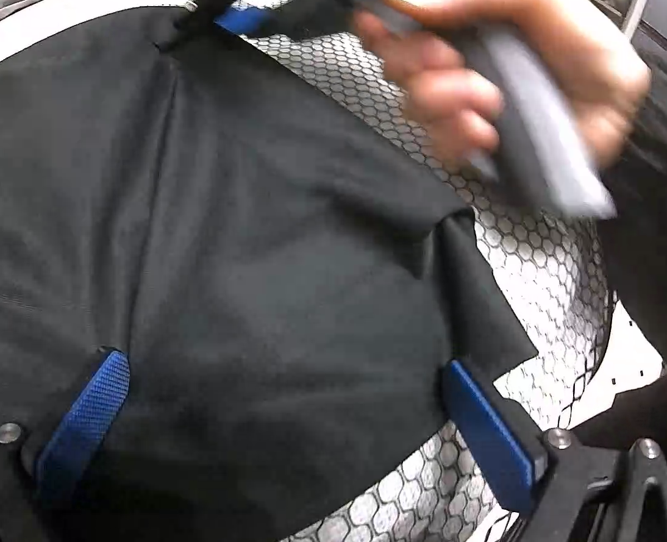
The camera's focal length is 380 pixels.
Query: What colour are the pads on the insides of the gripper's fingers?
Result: Blue
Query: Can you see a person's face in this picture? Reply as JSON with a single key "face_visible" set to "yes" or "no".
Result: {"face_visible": "no"}
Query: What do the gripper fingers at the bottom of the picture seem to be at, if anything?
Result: They are open over a piece of black fabric, with no clear sign of a firm grip on it.
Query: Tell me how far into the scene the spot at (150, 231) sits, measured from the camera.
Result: 11.7 centimeters
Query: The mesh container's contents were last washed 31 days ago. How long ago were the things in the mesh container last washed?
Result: 31 days ago
